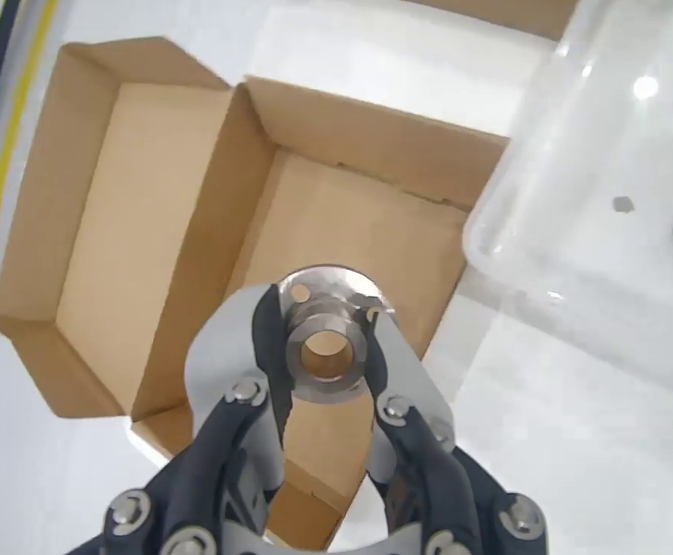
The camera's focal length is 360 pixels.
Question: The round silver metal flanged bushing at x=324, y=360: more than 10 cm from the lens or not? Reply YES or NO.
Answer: YES

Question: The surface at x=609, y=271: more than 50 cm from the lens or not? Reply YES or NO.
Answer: NO

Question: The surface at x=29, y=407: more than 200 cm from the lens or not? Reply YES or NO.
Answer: NO

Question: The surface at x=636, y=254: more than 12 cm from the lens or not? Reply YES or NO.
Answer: YES

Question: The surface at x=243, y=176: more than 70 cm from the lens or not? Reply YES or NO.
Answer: NO

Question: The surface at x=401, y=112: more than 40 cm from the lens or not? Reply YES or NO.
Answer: NO

